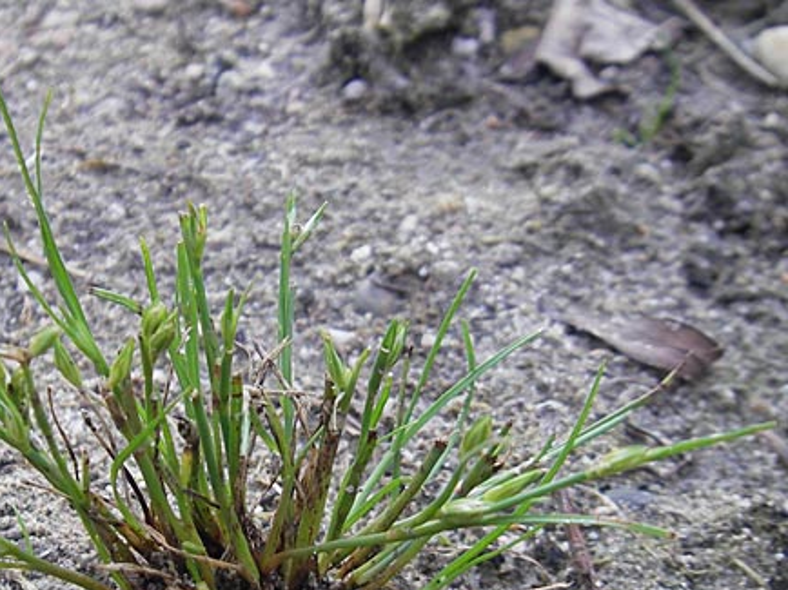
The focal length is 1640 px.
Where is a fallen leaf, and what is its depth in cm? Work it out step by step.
Pixel: (652, 342)
Opposite edges: (565, 318), (718, 358)
Span in the image = √((718 - 565)² + (358 - 318)²) = 158 px
True span ≈ 2.4 cm
Depth = focal length × true span / span in the image = 1640 × 2.4 / 158 = 24.9 cm
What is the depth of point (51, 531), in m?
0.222
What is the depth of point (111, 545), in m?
0.200
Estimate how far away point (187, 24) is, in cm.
29.6
